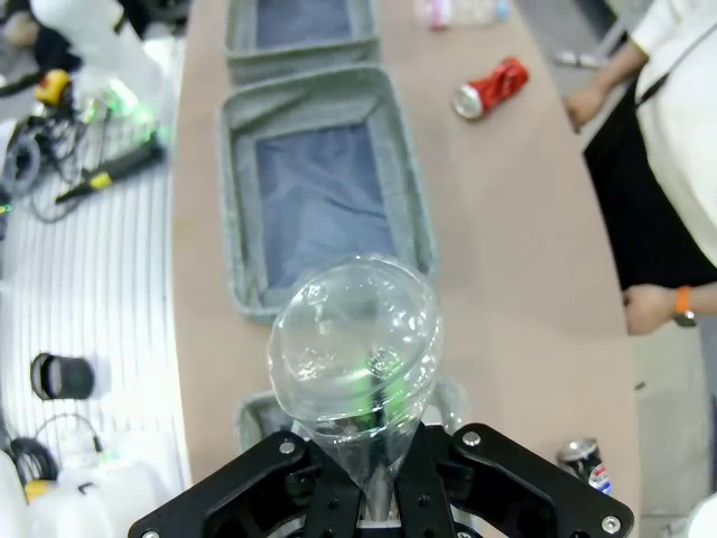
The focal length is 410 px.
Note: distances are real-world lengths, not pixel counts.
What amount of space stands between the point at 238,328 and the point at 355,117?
12.66 inches

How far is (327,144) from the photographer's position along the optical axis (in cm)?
55.2

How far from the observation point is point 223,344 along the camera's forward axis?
472mm

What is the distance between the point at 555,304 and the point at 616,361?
13.1 centimetres

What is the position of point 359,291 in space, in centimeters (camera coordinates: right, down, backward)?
(0.1, 0.4, -11.1)

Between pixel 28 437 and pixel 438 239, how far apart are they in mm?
760

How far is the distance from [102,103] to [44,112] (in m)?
0.193

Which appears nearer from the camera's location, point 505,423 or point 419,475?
point 419,475

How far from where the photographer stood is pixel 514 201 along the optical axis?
556 millimetres

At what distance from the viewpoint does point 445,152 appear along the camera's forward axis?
0.571m

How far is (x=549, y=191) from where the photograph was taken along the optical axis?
1.855 feet

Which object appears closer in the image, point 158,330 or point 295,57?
point 295,57

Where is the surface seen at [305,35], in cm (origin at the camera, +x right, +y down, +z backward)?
(-8.7, -41.5, -62.2)

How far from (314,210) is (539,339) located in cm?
33.8

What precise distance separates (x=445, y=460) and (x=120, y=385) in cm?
64.8

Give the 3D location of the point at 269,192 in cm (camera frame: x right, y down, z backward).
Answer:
(-11.3, -11.2, -52.7)

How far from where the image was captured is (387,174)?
0.527 metres

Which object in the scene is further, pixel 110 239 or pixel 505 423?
pixel 110 239

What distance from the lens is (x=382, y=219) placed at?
523 mm

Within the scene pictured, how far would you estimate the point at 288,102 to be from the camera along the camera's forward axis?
50.8 centimetres

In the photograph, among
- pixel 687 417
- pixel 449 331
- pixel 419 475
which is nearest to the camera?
pixel 419 475

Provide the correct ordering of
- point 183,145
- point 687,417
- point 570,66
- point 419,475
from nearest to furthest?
point 419,475, point 183,145, point 687,417, point 570,66

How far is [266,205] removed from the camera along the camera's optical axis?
522mm
